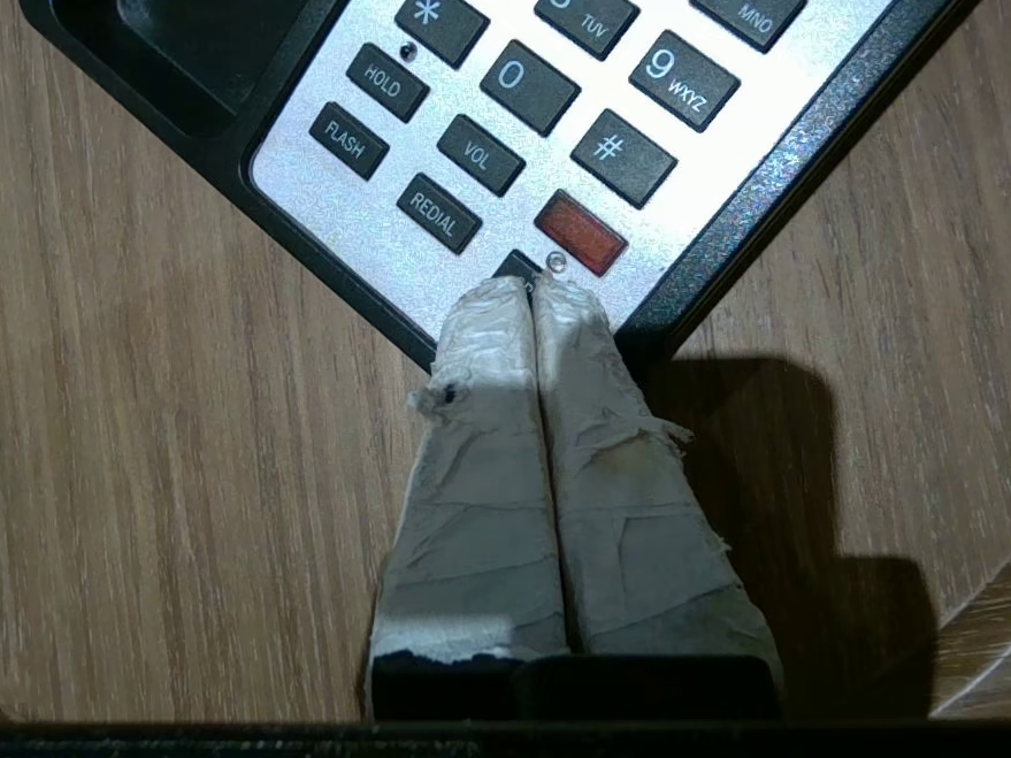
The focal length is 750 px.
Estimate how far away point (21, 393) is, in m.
0.184
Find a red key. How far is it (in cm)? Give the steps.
Pixel: (591, 242)
Opposite edges: (545, 205), (614, 260)
Size in the image = sqrt((614 - 545)^2 + (260 - 205)^2) = 88 px
True size ≈ 1.4 cm
Depth = focal length * true size / size in the image = 750 * 1.4 / 88 = 11.9 cm
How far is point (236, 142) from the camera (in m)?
0.138
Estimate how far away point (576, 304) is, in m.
0.107
